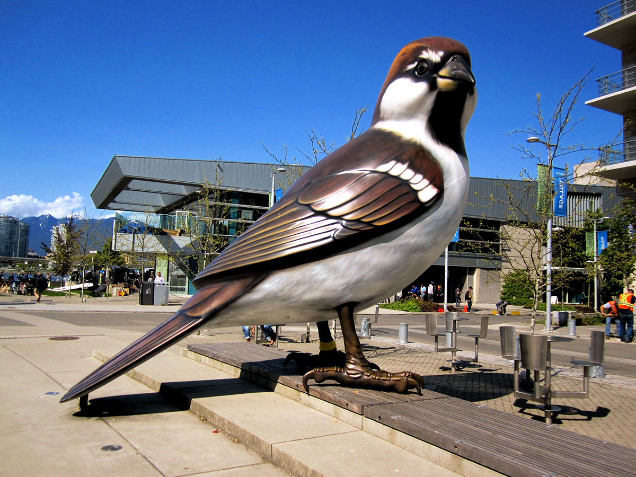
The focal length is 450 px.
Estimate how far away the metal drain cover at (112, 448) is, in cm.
332.8
